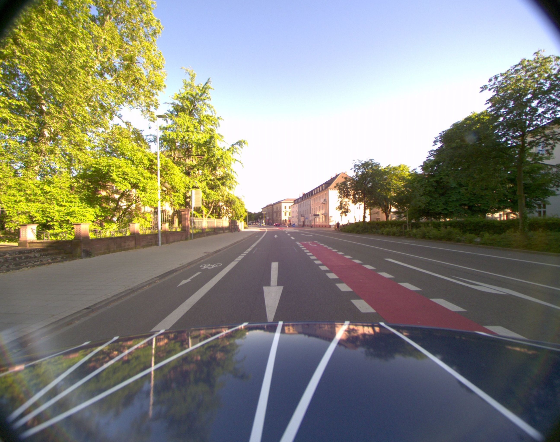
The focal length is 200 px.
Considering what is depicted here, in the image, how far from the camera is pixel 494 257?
28.7 feet

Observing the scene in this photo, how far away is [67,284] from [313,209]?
69660 mm

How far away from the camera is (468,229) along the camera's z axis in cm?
1847

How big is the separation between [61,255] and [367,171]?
2901 cm

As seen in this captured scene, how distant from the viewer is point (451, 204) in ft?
73.8

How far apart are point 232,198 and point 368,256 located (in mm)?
28041

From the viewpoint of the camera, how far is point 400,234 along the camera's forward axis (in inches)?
804

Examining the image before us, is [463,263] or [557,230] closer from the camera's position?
[463,263]

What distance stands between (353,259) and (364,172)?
2192 centimetres

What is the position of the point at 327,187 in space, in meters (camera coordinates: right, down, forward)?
(14.31, -11.28, 61.20)

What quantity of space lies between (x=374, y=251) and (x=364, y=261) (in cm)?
262

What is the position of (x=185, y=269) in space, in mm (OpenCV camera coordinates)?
(-3534, 1702, 7251)

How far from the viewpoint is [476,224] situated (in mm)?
17797

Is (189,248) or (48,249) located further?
(189,248)

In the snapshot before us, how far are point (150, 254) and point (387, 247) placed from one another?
533 inches

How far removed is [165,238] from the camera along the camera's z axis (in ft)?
46.0

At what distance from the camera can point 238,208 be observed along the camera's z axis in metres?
33.8

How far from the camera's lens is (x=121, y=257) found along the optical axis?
9384 millimetres

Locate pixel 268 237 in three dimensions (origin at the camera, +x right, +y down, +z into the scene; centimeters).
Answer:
(-149, 166, 2317)

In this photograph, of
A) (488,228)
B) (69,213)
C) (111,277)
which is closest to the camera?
(111,277)

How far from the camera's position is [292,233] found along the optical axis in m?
28.3

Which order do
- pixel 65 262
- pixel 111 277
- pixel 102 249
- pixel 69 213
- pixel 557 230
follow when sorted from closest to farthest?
pixel 111 277 < pixel 65 262 < pixel 102 249 < pixel 69 213 < pixel 557 230

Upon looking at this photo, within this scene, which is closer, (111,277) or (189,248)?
(111,277)
